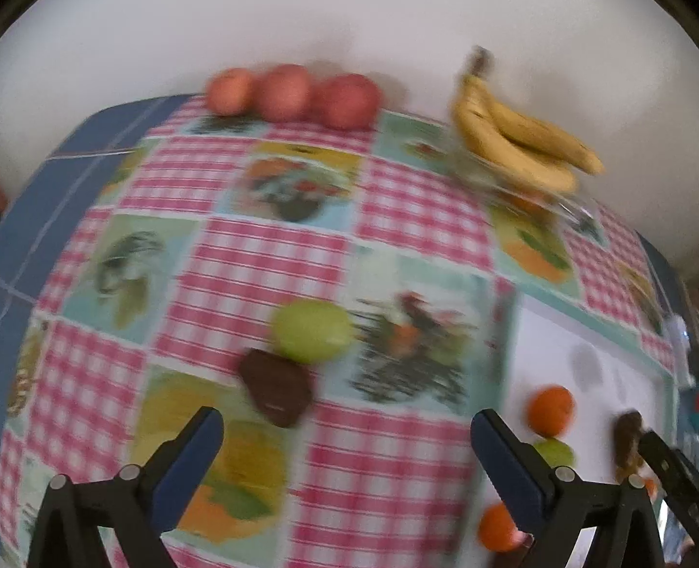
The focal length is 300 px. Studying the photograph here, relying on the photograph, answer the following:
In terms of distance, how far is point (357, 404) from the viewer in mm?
176

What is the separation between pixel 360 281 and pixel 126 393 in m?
0.192

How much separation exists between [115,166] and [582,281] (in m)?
0.565

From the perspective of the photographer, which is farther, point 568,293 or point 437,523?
point 568,293

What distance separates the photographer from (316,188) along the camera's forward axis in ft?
0.852

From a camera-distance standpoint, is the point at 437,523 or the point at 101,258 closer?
the point at 437,523

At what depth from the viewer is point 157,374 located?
0.543ft

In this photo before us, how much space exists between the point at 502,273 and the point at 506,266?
0.011 m

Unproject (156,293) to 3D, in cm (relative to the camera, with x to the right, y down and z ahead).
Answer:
(-14.8, 0.3, 19.5)

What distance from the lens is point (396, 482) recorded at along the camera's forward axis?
0.501 feet

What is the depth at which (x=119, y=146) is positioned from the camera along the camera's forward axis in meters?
0.290

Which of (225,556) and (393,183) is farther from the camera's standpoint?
(393,183)

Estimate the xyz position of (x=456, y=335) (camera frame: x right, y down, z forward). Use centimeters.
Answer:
(8.0, 3.7, 20.9)

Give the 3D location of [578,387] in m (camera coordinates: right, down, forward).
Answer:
(0.204, 0.083, 0.195)

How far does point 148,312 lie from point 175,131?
0.849 ft

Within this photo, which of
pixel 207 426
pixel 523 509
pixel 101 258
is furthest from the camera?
pixel 101 258

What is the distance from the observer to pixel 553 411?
15.4 cm

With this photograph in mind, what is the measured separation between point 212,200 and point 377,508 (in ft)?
0.900

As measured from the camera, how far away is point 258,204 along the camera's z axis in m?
0.244

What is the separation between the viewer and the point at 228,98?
295 mm

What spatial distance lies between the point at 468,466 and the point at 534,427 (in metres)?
0.056

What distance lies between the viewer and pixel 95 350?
0.536ft

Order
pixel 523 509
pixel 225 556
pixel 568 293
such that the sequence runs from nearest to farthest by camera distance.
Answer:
pixel 523 509 → pixel 225 556 → pixel 568 293
